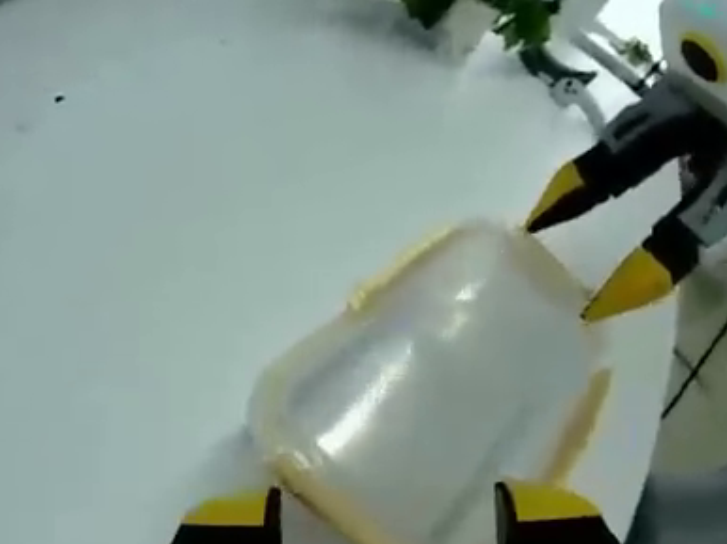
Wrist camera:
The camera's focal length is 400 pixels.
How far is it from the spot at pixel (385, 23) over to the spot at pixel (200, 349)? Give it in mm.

640

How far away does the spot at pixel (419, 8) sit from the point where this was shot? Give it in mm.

536

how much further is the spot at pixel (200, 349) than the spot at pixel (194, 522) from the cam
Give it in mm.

121

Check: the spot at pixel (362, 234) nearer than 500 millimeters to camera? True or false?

true

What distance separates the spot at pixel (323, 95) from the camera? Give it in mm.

382

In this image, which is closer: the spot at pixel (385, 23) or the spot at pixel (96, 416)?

spot at pixel (96, 416)

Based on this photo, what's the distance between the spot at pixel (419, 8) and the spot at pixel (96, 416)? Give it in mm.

658

